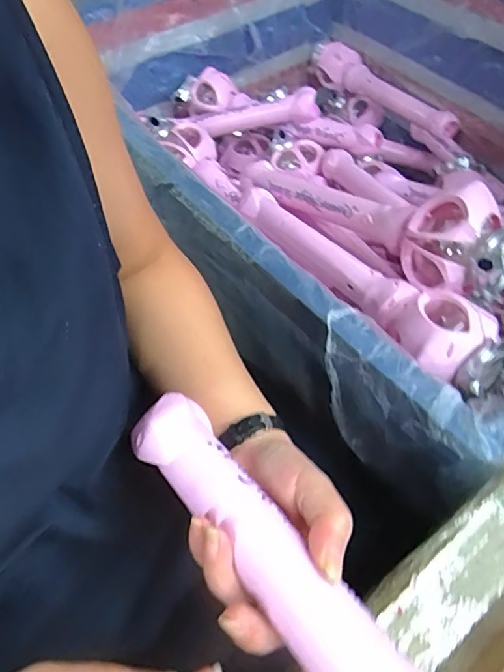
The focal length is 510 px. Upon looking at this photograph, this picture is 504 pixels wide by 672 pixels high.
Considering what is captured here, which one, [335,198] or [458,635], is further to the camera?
[335,198]

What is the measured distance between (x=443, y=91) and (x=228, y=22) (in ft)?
1.25

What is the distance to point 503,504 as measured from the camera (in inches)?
13.04

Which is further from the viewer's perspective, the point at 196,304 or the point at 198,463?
the point at 196,304

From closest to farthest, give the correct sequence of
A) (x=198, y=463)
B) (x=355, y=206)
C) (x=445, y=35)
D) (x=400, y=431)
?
(x=198, y=463) < (x=400, y=431) < (x=355, y=206) < (x=445, y=35)

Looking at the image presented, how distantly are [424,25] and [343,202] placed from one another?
1.614 ft

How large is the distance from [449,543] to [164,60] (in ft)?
2.71

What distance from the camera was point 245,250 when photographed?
445 mm

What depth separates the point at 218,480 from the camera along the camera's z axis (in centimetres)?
28.6

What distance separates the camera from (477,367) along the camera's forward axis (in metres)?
0.40

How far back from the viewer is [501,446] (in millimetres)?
329

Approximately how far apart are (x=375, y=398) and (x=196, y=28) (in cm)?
71.8

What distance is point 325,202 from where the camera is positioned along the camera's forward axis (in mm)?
553

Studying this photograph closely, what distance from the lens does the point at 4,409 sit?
0.730 feet

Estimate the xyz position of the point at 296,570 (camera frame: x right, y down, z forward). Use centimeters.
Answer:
(2.2, 11.2, 25.0)

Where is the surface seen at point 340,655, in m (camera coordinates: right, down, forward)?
(0.038, 0.138, 0.227)

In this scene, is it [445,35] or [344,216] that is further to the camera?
[445,35]

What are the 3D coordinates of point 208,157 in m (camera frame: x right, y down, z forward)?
(-0.061, -0.249, 0.693)

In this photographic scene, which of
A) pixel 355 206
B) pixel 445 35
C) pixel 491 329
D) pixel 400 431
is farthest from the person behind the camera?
pixel 445 35

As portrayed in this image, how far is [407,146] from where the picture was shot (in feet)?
2.99

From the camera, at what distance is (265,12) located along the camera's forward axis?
2.910 feet

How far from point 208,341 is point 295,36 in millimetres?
822

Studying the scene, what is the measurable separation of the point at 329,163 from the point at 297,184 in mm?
198
